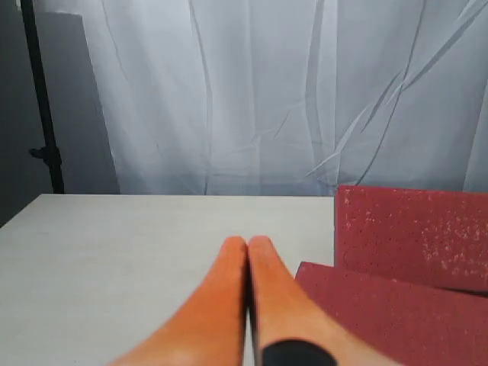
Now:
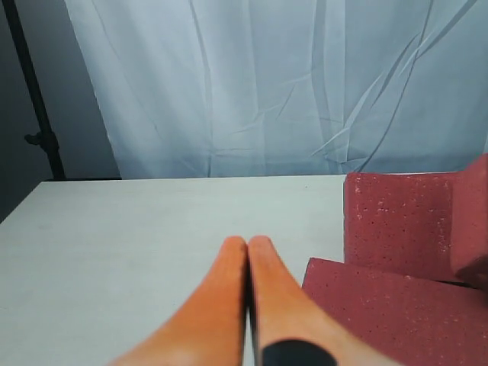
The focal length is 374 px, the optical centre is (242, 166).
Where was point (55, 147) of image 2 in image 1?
[58, 162]
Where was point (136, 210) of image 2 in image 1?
[135, 221]
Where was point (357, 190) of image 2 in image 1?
[347, 201]
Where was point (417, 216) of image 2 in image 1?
[402, 226]
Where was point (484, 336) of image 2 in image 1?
[465, 332]
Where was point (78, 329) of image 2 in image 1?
[76, 325]
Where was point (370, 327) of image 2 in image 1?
[359, 322]
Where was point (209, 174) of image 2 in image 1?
[205, 193]
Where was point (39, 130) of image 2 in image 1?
[44, 145]
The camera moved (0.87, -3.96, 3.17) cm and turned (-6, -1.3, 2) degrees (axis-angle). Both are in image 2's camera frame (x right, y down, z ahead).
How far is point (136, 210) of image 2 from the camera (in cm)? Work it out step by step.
Same point in image 1: (135, 221)
Lens distortion: small
Without the rotation = (135, 221) rotated by (6, 1.3, -2) degrees = (146, 185)
Parallax in y = 185 - 210 = -25 px
Pixels from centre = 185 - 166 = 19 px
Depth = (focal length * move down - pixels from centre * move ahead) / parallax = (374 * (-3.96) - 19 * 3.17) / (-25) = (-1481.04 - 60.23) / (-25) = -1541.27 / (-25) = 61.7 cm
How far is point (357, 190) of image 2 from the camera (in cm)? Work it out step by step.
Same point in image 1: (347, 201)
Lens distortion: small
Without the rotation = (347, 201) rotated by (6, 1.3, -2) degrees = (356, 158)
Parallax in y = 158 - 190 = -32 px
Pixels from centre = 158 - 166 = -8 px
Depth = (focal length * move down - pixels from centre * move ahead) / parallax = (374 * (-3.96) - (-8) * 3.17) / (-32) = (-1481.04 - (-25.36)) / (-32) = -1455.68 / (-32) = 45.5 cm
